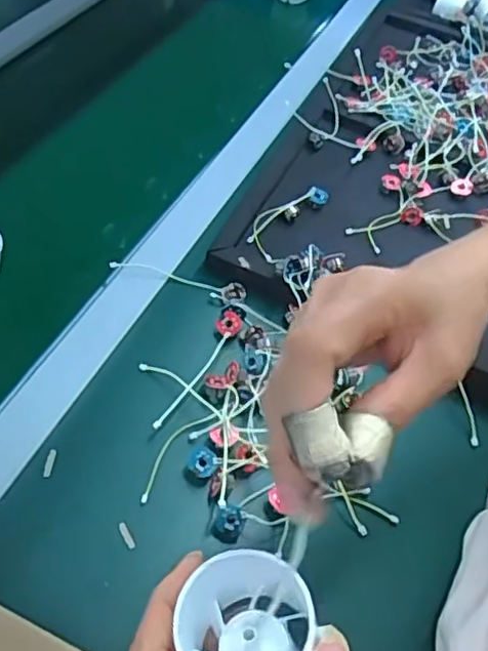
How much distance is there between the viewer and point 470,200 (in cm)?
66.5

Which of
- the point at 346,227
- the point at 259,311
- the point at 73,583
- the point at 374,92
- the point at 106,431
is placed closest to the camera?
the point at 73,583

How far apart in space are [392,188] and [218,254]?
0.726 ft

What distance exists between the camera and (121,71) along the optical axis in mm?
1256

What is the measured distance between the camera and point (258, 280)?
1.753 feet

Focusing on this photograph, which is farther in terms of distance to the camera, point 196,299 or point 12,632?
point 196,299

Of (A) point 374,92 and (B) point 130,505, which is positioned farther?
(A) point 374,92

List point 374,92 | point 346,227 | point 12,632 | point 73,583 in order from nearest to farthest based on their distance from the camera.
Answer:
point 12,632 → point 73,583 → point 346,227 → point 374,92

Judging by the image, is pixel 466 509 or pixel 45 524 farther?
pixel 466 509

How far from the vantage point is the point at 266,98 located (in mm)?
728

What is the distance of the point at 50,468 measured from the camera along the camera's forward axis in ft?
1.39

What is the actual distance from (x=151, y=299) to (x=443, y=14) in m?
0.65

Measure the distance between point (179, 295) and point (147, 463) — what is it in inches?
6.19

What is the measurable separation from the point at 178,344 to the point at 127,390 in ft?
0.20

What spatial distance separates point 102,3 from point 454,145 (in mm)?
570

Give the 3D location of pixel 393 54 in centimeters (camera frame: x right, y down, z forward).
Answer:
(19.3, -35.4, 80.2)

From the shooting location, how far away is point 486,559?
400 mm

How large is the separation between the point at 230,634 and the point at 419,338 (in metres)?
0.13

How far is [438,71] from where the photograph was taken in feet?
2.59

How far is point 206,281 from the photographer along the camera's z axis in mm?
539

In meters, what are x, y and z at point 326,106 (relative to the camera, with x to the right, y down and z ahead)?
(0.093, -0.251, 0.697)

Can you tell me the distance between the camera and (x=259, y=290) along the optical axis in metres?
0.54

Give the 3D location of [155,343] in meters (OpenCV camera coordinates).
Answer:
(-0.073, 0.015, 0.502)
